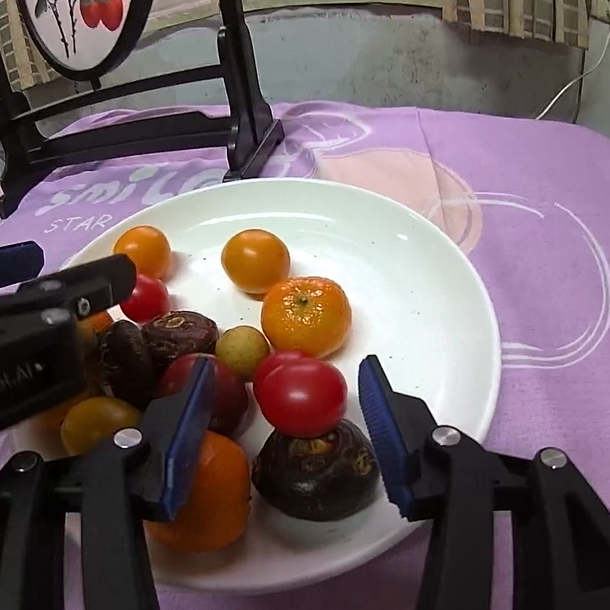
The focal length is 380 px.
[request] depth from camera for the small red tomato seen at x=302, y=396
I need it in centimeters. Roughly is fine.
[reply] The depth is 12 cm.
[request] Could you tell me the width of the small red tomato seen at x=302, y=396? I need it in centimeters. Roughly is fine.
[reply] That'd be about 3 cm.
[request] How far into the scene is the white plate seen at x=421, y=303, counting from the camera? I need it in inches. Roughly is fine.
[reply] 7 in.
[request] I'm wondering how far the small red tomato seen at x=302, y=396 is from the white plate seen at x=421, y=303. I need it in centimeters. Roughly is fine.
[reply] Straight line: 10 cm.
